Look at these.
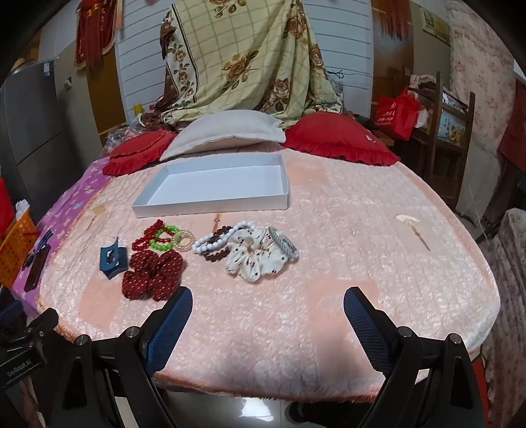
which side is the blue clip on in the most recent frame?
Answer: Left.
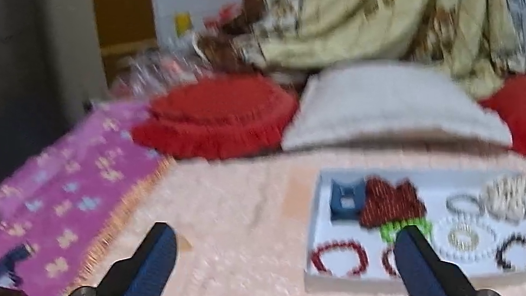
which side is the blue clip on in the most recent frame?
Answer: Right.
